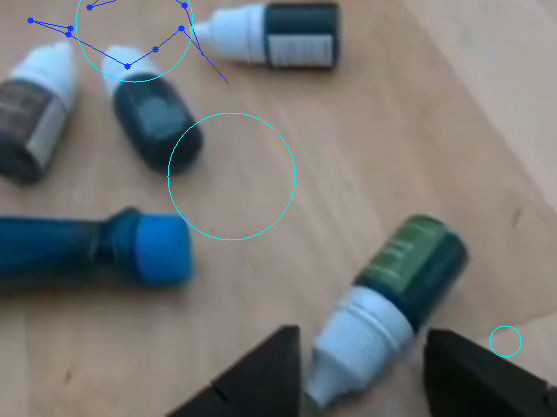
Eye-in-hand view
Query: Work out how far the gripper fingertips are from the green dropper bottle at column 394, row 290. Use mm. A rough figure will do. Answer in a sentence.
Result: The separation between the fingertips and the green dropper bottle at column 394, row 290 measures 15 millimeters.
